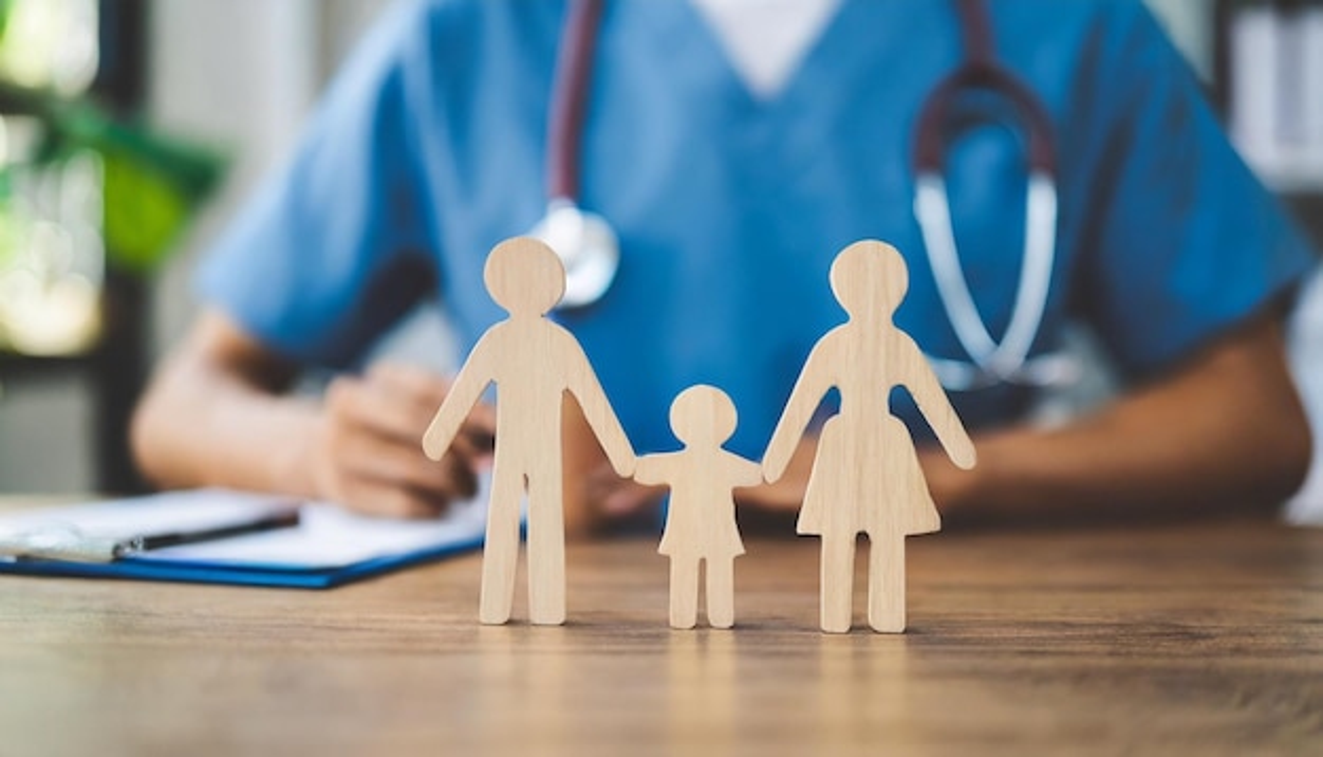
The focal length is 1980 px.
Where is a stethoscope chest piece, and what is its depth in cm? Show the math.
Position in the image: (580, 250)
Edges: (561, 199), (599, 299)
Size in the image = sqrt((599 - 561)^2 + (299 - 199)^2) = 107 px
Physical size: about 4.6 cm
Depth = focal length * physical size / size in the image = 1980 * 4.6 / 107 = 85.1 cm
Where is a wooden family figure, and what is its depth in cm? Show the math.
Position in the image: (702, 466)
Edges: (427, 432), (973, 457)
Size in the image = sqrt((973 - 427)^2 + (457 - 432)^2) = 547 px
Physical size: about 15.1 cm
Depth = focal length * physical size / size in the image = 1980 * 15.1 / 547 = 54.7 cm
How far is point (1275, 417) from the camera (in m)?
0.853
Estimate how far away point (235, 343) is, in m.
0.937
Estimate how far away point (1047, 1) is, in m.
0.907
